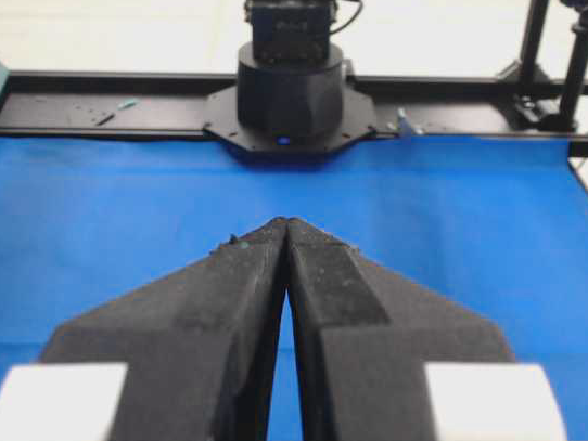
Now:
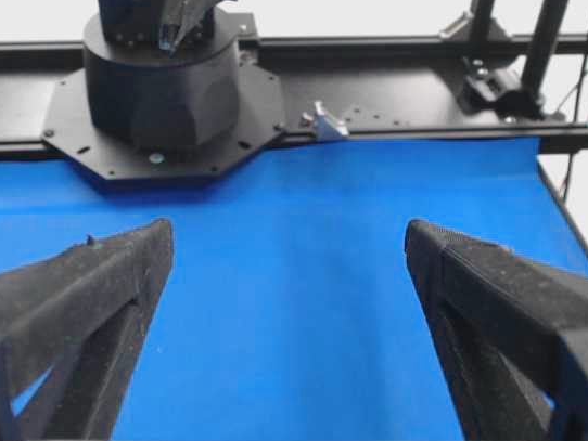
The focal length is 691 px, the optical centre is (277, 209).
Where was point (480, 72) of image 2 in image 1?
[527, 104]
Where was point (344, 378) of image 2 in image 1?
[416, 272]
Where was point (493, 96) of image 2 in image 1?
[536, 119]
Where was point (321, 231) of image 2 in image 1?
[401, 193]
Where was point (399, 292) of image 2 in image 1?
[457, 229]
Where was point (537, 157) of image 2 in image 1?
[570, 159]
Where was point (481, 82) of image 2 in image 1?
[527, 110]
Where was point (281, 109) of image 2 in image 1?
[373, 116]
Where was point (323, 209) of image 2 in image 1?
[403, 181]
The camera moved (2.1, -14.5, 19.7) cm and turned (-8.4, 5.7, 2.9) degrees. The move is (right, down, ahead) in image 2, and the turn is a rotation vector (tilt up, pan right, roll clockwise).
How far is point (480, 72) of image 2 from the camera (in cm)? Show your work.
Same point in image 1: (527, 104)
Lens distortion: small
With the camera's turn undone = (527, 104) rotated by (8.4, -5.7, -2.9) degrees = (451, -9)
Shift in y = -9 − 72 = -81 px
Pixels from centre = -9 − 209 = -218 px
Depth = (focal length × move down − pixels from centre × move ahead) / shift = (691 × (-14.5) − (-218) × 19.7) / (-81) = (-10019.5 − (-4294.6)) / (-81) = -5724.9 / (-81) = 70.7 cm
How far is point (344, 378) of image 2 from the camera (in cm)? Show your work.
Same point in image 1: (416, 272)
Lens distortion: small
With the camera's turn undone = (416, 272) rotated by (8.4, -5.7, -2.9) degrees = (346, 165)
Shift in y = 165 − 378 = -213 px
Pixels from centre = 165 − 209 = -44 px
Depth = (focal length × move down − pixels from centre × move ahead) / shift = (691 × (-14.5) − (-44) × 19.7) / (-213) = (-10019.5 − (-866.8)) / (-213) = -9152.7 / (-213) = 43.0 cm
